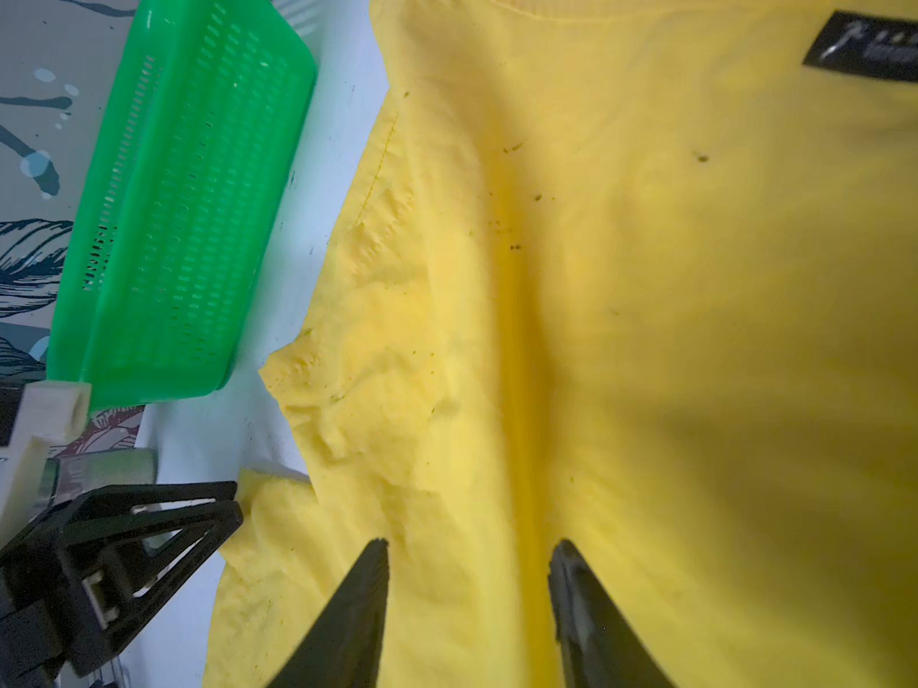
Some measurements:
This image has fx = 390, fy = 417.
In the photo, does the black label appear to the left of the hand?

no

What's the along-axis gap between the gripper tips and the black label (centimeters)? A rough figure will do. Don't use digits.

six centimetres

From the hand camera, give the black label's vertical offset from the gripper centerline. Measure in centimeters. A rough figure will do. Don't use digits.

eleven centimetres up

